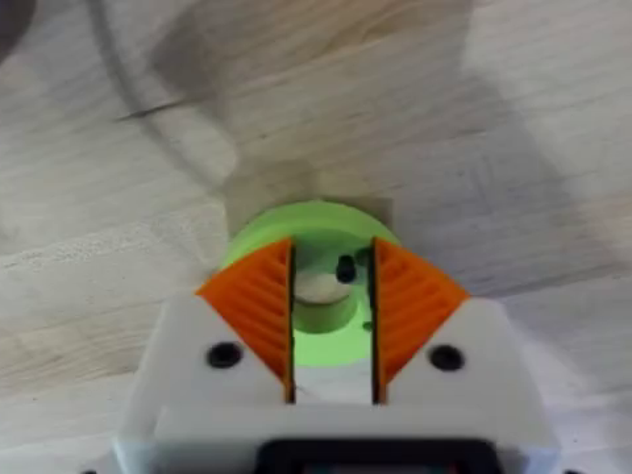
* **camera-to-small black screw near [345, 269] distance (m):** 0.205
* **real distance the small black screw near [345, 269] to point [332, 383] (m):** 0.103
* **camera-to-point [211, 115] distance (m):** 0.193
* **distance to point [332, 383] minus distance to point [298, 286] (m):** 0.042
* **point [469, 265] distance to camera (m):** 0.230
* **point [387, 26] compared to point [121, 235], nearer:** point [387, 26]
